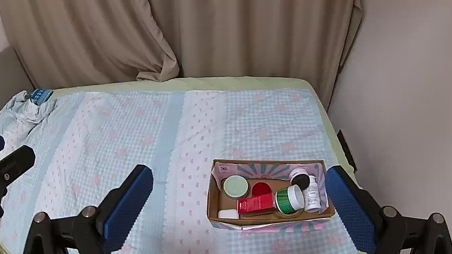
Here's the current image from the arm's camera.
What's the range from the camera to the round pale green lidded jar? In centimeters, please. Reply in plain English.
Its depth is about 53.5 cm.
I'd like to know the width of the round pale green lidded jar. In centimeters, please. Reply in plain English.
6.8 cm
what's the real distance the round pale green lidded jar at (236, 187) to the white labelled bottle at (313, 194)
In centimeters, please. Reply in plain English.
Approximately 21.6 cm.
